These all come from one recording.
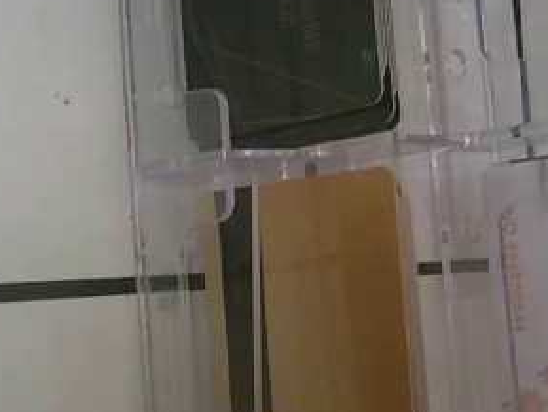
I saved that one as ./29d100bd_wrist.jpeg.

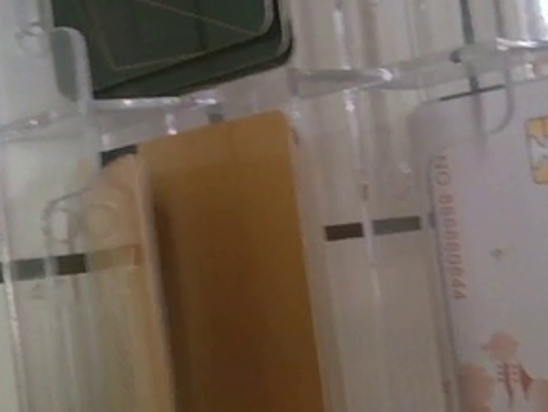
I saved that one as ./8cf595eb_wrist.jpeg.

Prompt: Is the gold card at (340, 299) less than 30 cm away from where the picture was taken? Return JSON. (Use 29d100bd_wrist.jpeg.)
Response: {"result": true}

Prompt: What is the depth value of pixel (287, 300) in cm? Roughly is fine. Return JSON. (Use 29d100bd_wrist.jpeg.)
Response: {"result_cm": 16}

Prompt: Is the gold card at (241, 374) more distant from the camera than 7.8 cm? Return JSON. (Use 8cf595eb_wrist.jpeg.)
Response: {"result": true}

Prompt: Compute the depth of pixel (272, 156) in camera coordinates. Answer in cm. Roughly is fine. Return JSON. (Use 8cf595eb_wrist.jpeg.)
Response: {"result_cm": 11}

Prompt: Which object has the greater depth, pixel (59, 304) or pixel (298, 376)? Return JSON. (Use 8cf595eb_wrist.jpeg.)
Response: {"result": "pixel (59, 304)"}

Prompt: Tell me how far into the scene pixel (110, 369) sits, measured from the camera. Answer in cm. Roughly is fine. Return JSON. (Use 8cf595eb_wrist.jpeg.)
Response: {"result_cm": 15}

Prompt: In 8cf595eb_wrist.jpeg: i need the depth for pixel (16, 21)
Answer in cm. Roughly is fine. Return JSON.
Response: {"result_cm": 14}

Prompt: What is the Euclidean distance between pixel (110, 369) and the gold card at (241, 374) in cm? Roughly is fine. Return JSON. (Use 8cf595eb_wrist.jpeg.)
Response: {"result_cm": 4}

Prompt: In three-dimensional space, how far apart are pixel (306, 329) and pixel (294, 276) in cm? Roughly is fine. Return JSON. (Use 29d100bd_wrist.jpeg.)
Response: {"result_cm": 1}

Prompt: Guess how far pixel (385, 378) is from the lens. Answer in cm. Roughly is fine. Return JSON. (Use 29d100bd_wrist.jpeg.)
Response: {"result_cm": 14}

